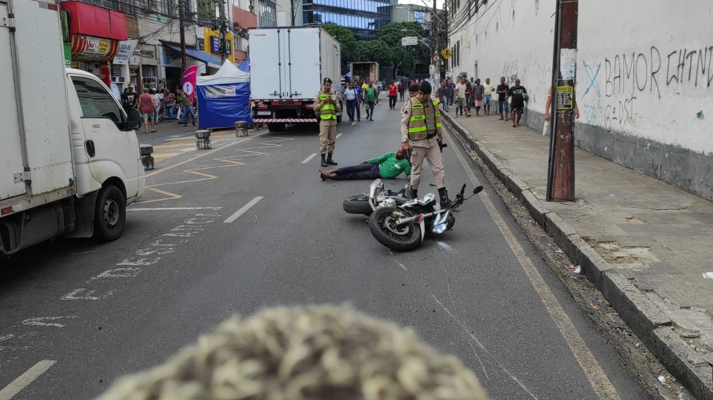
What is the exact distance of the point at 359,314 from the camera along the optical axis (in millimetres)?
1128

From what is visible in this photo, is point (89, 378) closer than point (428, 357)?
No

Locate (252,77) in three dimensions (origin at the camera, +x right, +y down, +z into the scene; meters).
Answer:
(-3.58, -4.23, 21.28)

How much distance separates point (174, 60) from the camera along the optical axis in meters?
35.8

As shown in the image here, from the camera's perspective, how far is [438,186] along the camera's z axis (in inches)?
351

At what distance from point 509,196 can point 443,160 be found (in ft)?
13.6

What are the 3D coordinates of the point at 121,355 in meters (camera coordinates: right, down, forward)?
(-1.60, 1.06, 4.28)

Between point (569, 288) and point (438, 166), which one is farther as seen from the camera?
point (438, 166)

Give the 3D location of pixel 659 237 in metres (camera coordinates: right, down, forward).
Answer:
(3.27, 0.40, 6.68)

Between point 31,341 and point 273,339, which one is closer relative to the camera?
point 273,339

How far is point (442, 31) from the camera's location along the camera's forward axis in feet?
192

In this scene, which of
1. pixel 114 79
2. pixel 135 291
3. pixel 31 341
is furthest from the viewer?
pixel 114 79

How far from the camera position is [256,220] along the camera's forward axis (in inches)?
329

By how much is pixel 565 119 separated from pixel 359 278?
4364 mm

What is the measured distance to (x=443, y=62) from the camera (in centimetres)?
5592

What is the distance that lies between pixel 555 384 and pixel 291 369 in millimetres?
3318

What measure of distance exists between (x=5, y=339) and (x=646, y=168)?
9.90 m

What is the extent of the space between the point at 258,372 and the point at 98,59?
2362cm

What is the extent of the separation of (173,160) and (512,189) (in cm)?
857

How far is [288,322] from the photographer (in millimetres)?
995

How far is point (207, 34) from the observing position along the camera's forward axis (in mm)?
32641

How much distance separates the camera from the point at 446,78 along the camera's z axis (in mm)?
37199

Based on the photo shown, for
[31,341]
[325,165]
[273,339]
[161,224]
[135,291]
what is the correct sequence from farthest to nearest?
1. [325,165]
2. [161,224]
3. [135,291]
4. [31,341]
5. [273,339]
